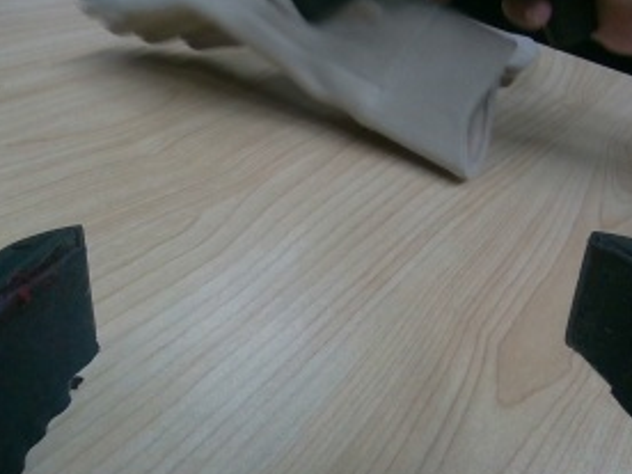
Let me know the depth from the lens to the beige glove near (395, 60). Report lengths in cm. Roughly 24.9 centimetres
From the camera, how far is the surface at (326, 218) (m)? Roughly 0.217 metres
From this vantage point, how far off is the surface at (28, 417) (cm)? Roughly 6.8 centimetres
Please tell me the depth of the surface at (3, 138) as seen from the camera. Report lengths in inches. Roughly 8.8 inches
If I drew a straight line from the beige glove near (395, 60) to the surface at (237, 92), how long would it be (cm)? Roughly 9.7 centimetres
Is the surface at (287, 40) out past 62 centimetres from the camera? No
